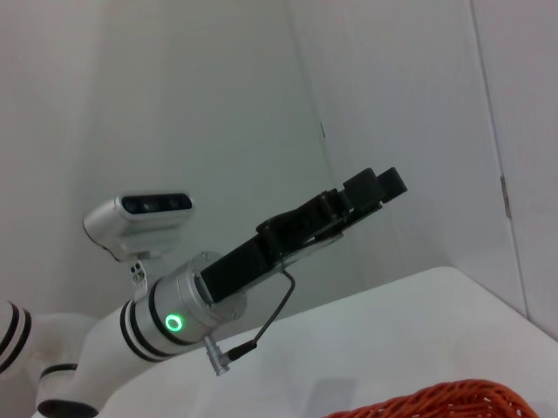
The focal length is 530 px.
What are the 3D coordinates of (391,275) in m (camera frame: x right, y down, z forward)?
(0.190, 0.117, 0.946)

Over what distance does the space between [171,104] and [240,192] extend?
0.710ft

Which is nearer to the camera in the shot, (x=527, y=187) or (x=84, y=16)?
(x=527, y=187)

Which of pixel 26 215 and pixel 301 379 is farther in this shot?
pixel 26 215

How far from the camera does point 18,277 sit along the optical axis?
3.259 ft

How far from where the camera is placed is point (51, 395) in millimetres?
422

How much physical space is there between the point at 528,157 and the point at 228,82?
65.7 centimetres

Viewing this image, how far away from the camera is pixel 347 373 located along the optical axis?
1.920ft

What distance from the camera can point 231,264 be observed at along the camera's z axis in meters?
0.344

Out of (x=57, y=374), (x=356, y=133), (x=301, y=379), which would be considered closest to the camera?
(x=57, y=374)

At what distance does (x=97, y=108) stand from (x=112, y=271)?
12.36 inches

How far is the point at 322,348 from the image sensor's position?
64.5 cm

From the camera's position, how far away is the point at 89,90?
0.946 metres

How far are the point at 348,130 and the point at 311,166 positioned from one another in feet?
0.685

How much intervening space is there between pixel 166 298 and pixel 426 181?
418mm

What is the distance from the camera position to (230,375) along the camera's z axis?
2.121 feet

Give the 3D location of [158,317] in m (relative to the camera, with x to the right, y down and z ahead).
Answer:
(-0.090, 0.077, 0.378)

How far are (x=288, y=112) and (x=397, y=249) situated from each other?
36.5 cm

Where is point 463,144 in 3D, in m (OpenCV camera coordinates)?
(0.190, -0.070, 0.566)

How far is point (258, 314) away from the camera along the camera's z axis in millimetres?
1152

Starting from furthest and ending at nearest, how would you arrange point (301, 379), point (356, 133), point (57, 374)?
point (356, 133) > point (301, 379) > point (57, 374)

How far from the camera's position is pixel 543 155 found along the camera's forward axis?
44.7cm
